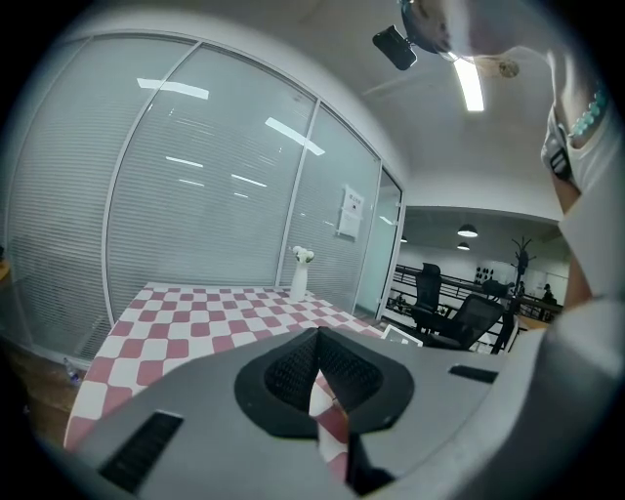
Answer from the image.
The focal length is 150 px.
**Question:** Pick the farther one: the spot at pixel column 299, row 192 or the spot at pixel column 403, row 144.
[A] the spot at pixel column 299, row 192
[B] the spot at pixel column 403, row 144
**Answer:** B

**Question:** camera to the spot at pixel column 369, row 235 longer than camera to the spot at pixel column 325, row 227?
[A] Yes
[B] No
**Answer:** A

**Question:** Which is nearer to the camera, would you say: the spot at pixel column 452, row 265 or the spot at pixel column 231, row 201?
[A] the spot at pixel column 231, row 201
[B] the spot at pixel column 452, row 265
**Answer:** A

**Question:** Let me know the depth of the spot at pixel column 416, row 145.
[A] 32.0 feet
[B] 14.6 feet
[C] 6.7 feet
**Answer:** C

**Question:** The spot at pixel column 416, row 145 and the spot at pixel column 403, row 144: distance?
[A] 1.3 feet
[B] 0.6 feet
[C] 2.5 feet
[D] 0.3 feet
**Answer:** A

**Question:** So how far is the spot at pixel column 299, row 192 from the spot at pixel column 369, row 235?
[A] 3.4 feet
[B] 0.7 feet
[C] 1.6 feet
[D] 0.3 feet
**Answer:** A

